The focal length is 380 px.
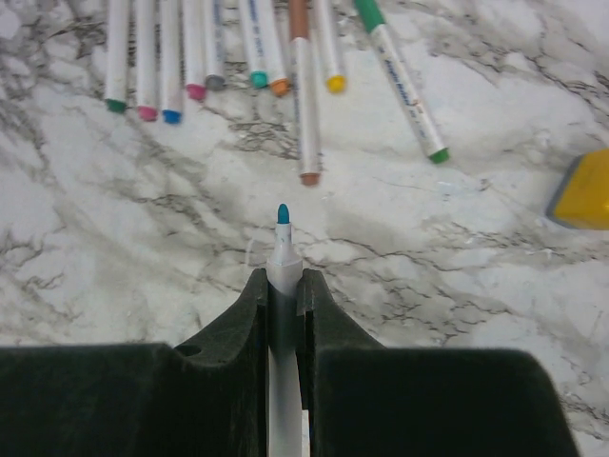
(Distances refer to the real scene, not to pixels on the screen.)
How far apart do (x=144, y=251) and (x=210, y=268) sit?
1.99 inches

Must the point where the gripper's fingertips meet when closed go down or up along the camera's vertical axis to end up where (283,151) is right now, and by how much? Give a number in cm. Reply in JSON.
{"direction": "up", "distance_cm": 7.0}

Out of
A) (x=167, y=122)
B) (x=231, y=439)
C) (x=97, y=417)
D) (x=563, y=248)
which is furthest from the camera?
(x=167, y=122)

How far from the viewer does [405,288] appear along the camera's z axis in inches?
9.58

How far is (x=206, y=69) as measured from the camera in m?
0.245

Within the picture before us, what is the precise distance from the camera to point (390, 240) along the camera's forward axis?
0.243 m

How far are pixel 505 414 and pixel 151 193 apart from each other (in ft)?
0.875

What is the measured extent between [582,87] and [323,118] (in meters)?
0.160

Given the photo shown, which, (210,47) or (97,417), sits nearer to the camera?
(97,417)

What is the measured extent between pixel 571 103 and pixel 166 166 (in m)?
0.264

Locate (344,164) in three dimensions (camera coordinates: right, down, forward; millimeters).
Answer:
(25, -43, 245)

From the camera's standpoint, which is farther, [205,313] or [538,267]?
[205,313]

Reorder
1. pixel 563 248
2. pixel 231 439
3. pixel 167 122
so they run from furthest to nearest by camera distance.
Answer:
pixel 167 122 → pixel 563 248 → pixel 231 439

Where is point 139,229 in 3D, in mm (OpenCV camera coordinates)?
(-118, 0, 265)

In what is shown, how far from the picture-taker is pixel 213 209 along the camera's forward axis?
0.845 feet

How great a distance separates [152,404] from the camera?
3.6 centimetres

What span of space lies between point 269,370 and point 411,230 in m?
0.153

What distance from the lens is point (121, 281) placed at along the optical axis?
0.878ft

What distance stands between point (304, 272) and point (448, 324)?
0.483 ft

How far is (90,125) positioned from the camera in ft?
0.874

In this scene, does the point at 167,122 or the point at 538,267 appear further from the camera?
the point at 167,122

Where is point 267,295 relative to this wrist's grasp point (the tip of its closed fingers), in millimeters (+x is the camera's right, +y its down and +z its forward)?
(-5, 2, -30)

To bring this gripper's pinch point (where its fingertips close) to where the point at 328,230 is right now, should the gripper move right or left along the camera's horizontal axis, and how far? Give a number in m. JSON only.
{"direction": "right", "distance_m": 0.022}

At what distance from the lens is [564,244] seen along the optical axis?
23.0cm

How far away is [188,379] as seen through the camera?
0.145ft

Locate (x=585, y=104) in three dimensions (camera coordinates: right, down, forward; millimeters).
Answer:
(171, -77, 226)

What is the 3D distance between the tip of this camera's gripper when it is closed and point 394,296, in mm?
117
